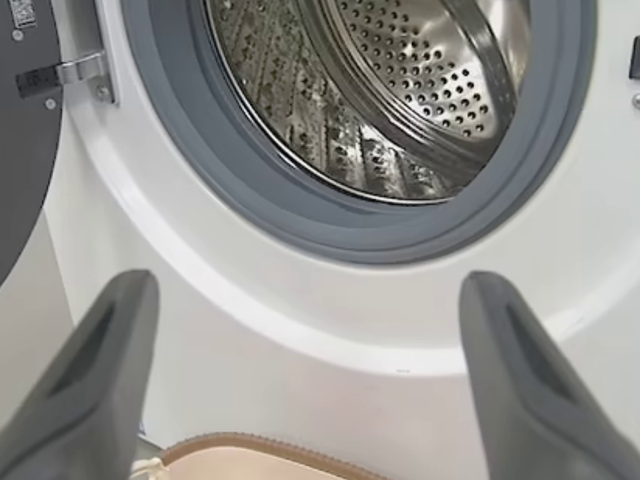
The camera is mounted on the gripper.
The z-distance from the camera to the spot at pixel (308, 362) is 59.0 centimetres.
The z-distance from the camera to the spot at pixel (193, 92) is 59.2 centimetres.
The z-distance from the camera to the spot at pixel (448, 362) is 52.1 centimetres.
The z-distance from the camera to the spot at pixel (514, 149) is 43.8 centimetres.
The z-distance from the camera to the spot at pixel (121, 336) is 9.1 centimetres.
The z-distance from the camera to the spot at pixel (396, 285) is 53.5 centimetres.
